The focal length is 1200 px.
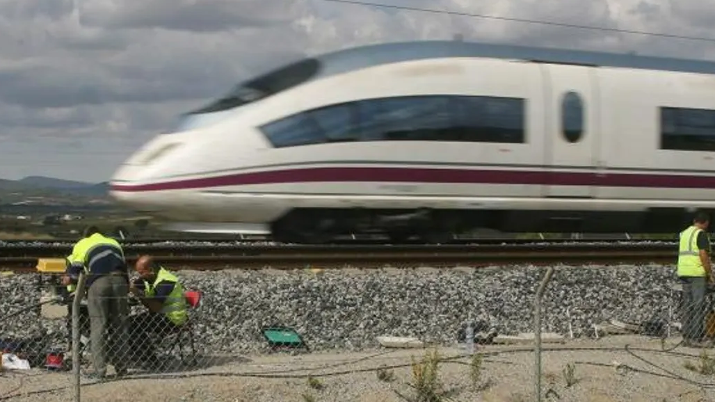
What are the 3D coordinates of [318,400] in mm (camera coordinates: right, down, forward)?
(-319, 1642, 9895)

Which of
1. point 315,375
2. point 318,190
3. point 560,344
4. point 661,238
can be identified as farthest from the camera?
point 661,238

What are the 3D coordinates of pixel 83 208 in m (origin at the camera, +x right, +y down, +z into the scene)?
(-3.93, 0.10, 17.08)

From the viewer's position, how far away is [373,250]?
1596 centimetres

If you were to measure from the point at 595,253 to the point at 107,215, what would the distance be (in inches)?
278

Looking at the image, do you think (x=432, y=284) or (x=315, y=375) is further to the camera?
(x=432, y=284)

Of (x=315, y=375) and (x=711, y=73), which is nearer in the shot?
(x=315, y=375)

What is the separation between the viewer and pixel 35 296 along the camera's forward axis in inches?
480

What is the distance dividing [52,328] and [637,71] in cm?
981

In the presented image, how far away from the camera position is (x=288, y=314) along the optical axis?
1222 cm

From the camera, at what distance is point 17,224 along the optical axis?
1974 cm

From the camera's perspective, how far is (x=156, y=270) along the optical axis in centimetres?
1056

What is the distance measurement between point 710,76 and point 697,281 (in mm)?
6642

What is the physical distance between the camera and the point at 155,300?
995 cm

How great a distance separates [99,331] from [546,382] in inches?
160

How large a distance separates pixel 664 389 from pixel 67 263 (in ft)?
18.4

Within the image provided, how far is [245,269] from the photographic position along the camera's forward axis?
14405mm

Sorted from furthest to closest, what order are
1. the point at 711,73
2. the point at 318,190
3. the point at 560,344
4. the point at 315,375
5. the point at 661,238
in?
1. the point at 661,238
2. the point at 711,73
3. the point at 318,190
4. the point at 560,344
5. the point at 315,375

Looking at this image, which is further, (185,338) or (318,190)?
(318,190)

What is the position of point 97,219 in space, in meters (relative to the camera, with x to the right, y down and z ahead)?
(-3.13, 0.22, 14.29)

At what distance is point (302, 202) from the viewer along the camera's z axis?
48.4 feet

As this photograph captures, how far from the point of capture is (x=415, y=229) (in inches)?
632

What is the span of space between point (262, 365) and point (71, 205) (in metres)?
9.10
